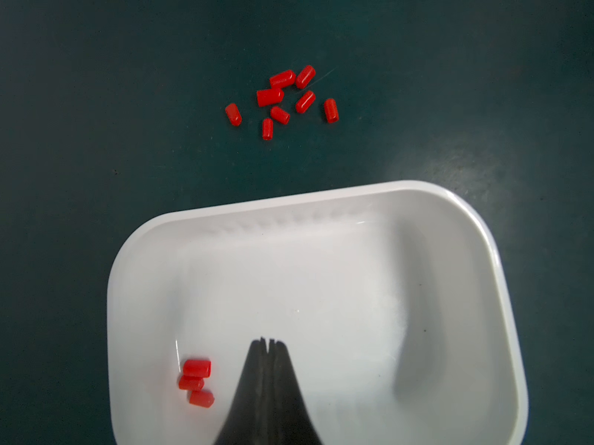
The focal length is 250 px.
**Question:** does the white storage box at x=302, y=197 exceed 30 cm in distance from the camera
True or false?
**Answer:** false

**Question:** What is the distance between the camera and the dark green mat at x=33, y=193?
**Answer:** 21.6 cm

**Question:** How far off is the spot at x=414, y=326 from the dark green mat at x=33, y=193?
**Answer:** 36.8 cm

**Question:** Distance from camera to the spot at x=531, y=36: does it exceed 10 cm? True or false?
**Answer:** true

**Question:** which one is more distant the spot at x=325, y=238 or the spot at x=496, y=332
**Answer:** the spot at x=325, y=238

**Question:** How long would a straight line from the spot at x=325, y=238 to the white storage box at x=302, y=197 be?
**Answer:** 7.1 cm

**Question:** From this vantage point, how far off is the spot at x=473, y=91?
**Answer:** 23.5 cm

